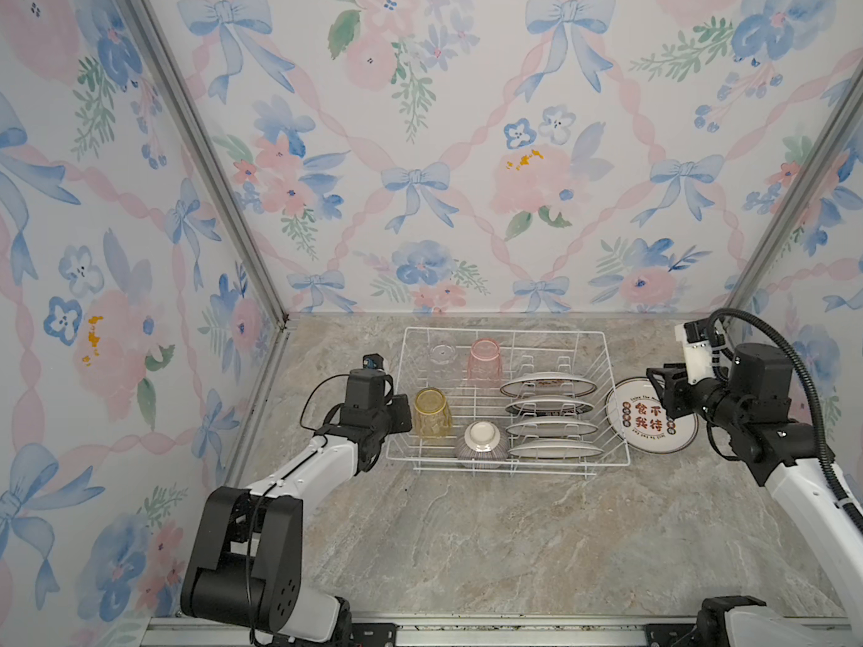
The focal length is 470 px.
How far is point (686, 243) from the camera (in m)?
1.101
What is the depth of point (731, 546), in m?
0.861
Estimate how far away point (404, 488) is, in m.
0.931
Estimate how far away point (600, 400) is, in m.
0.986
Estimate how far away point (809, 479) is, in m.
0.505
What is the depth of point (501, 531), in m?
0.880
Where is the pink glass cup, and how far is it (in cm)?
(488, 369), 101.8 cm
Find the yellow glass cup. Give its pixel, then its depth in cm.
(434, 414), 91.7 cm
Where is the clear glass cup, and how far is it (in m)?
(445, 352), 1.018 m
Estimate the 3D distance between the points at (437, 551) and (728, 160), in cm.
95.2
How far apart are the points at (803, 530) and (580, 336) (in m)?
0.740
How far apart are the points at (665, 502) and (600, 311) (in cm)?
54.0
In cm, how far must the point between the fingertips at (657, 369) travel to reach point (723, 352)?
14.7
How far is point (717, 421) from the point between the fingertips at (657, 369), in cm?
16.4
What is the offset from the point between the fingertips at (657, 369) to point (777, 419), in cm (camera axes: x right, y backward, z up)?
7.4, 20.3, -6.0
